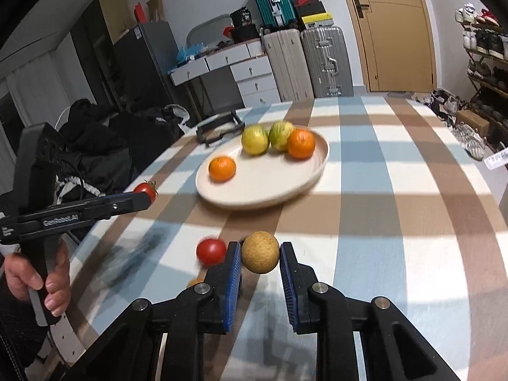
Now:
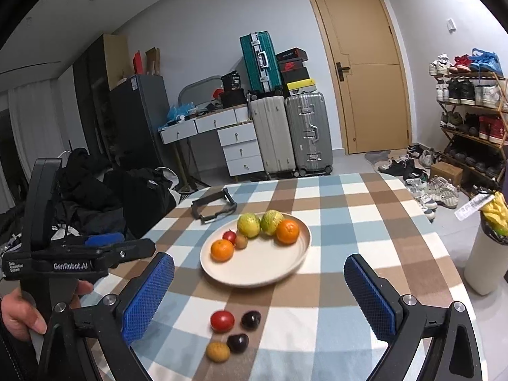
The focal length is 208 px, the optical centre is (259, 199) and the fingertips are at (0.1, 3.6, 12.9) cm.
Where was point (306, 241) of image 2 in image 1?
[323, 155]
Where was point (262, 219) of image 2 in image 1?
[270, 131]
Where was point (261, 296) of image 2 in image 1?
[265, 220]
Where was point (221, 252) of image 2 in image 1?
[220, 169]
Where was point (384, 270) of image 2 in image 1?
[420, 196]
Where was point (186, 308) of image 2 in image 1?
[176, 238]
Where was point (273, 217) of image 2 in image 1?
[283, 126]
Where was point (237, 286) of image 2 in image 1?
[236, 208]
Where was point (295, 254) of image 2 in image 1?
[310, 169]
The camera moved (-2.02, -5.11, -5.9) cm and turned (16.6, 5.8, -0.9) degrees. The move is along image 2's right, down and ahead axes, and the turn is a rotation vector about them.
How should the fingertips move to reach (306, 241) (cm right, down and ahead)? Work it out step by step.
Match in image 1: (323, 155)
Lens distortion: too large to triangulate
Estimated depth ≈ 34.5 cm
Right of the camera ≈ 8.0 cm
Down from the camera ≈ 7.3 cm
Offset = (right, down, depth) - fingertips = (8.0, 7.3, 34.5) - (0.1, 3.6, 12.9) = (7.9, 3.7, 21.6) cm
If I closed now, would that point be between the fingertips? no
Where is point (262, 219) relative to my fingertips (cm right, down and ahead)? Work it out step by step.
Match in image 1: (270, 131)
Lens distortion: too large to triangulate
Estimated depth ≈ 39.0 cm
Right of the camera ≈ 0.6 cm
Down from the camera ≈ 3.9 cm
Offset = (right, down, depth) - fingertips = (0.6, 3.9, 39.0) - (0.1, 3.6, 12.9) = (0.5, 0.3, 26.1) cm
If I closed now, would that point be between the fingertips? no
